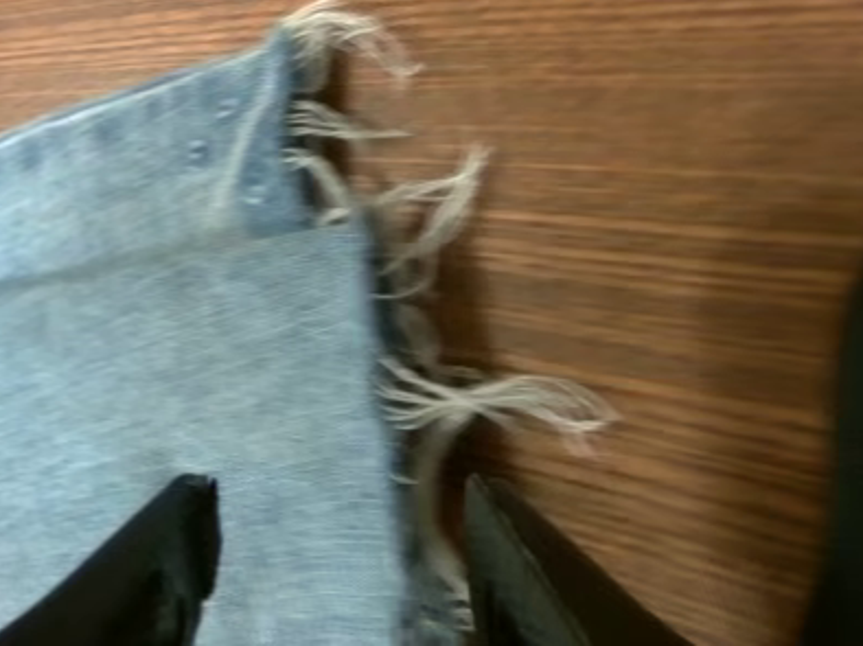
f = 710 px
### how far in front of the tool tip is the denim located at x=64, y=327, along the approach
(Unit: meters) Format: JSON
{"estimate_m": 0.079}

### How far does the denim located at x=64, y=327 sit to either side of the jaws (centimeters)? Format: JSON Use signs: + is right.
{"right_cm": -6.9}

